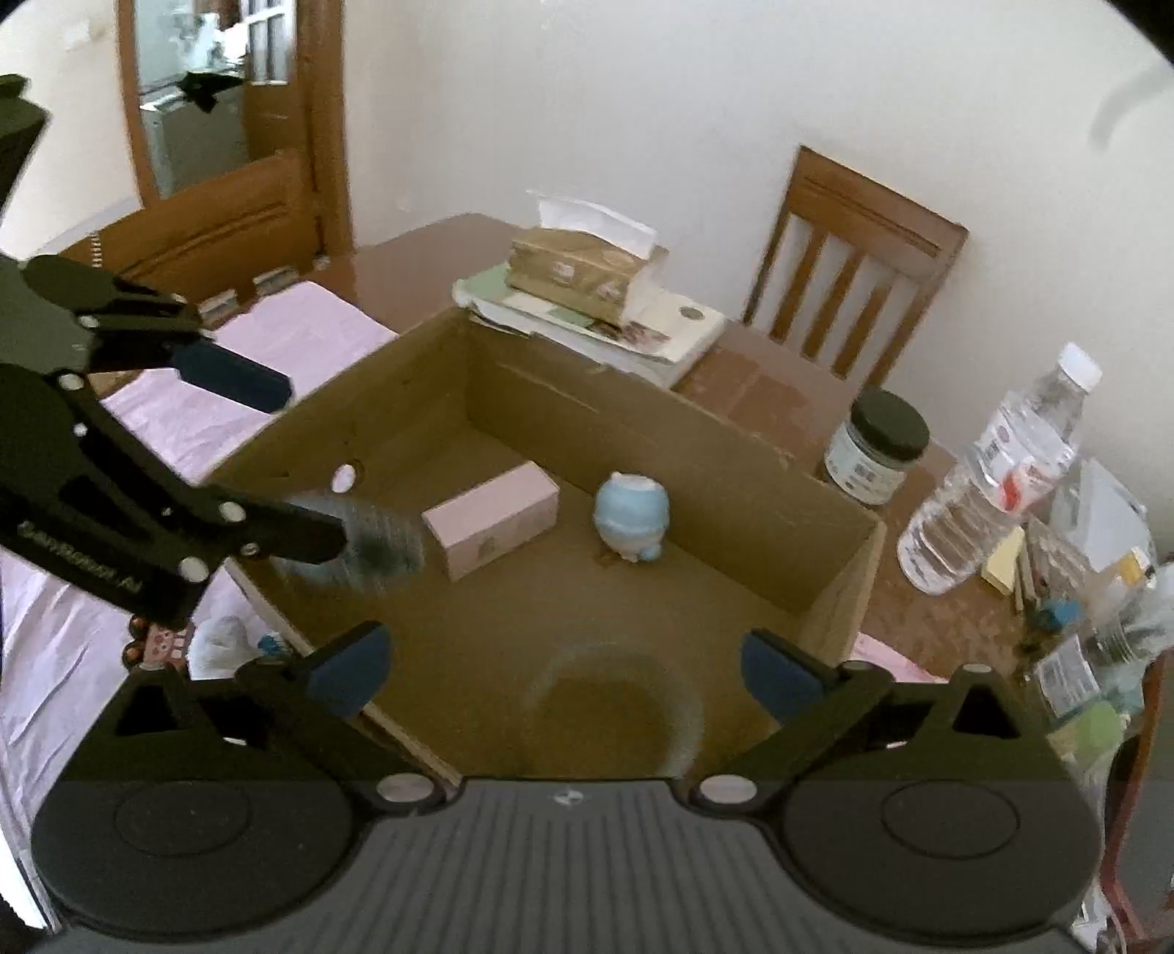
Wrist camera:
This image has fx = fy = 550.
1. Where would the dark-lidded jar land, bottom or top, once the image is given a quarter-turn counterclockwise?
top
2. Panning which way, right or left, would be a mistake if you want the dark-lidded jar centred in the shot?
left
